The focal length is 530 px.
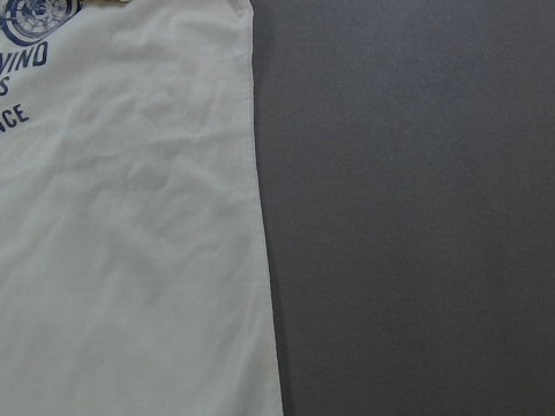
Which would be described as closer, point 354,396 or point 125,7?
point 354,396

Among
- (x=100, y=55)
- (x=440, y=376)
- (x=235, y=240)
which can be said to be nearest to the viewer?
(x=440, y=376)

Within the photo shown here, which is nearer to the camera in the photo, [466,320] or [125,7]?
[466,320]

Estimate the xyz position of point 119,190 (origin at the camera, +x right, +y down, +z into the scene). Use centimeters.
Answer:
(-8.2, -0.9, 27.9)

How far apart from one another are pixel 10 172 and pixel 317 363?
0.621 feet

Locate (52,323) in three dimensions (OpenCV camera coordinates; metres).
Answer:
(-0.109, 0.056, 0.263)

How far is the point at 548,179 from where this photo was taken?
0.266m

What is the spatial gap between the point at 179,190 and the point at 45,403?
0.386 ft

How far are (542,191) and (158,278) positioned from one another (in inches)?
7.69

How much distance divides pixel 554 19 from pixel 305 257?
0.629ft

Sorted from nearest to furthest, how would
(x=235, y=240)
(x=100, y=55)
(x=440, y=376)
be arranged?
(x=440, y=376), (x=235, y=240), (x=100, y=55)

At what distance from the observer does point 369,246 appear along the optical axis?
264 millimetres

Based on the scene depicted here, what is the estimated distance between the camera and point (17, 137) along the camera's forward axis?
293mm

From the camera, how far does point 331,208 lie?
270mm

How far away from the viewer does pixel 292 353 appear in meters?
0.253

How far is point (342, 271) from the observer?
0.261m

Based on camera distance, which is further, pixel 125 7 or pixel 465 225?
pixel 125 7

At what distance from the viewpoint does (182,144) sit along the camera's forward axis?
0.932 ft

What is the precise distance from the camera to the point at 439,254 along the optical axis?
0.853ft

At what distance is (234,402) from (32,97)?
0.196 m

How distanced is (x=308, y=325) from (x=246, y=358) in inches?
1.30

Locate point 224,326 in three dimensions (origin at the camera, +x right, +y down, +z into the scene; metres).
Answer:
(-0.025, 0.056, 0.257)

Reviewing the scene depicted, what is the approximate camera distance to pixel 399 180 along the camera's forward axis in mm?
271
